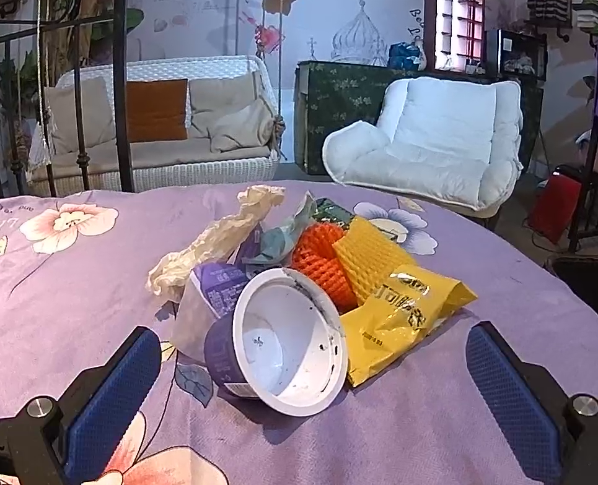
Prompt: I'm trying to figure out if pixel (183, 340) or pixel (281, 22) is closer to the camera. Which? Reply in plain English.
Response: Pixel (183, 340) and pixel (281, 22) differ in depth, and the closer of them is pixel (183, 340).

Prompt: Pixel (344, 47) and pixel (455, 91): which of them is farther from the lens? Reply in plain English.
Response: Of pixel (344, 47) and pixel (455, 91), the one sitting further away is pixel (344, 47).

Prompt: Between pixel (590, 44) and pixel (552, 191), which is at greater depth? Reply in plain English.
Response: Comparing pixel (590, 44) with pixel (552, 191), the object at greater depth is pixel (590, 44).

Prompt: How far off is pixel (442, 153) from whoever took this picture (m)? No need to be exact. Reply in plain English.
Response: From where the picture was taken, pixel (442, 153) is about 1.7 meters away.

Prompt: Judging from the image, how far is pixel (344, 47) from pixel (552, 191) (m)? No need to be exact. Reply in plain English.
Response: A string stretched from pixel (344, 47) to pixel (552, 191) would measure 1.8 meters.

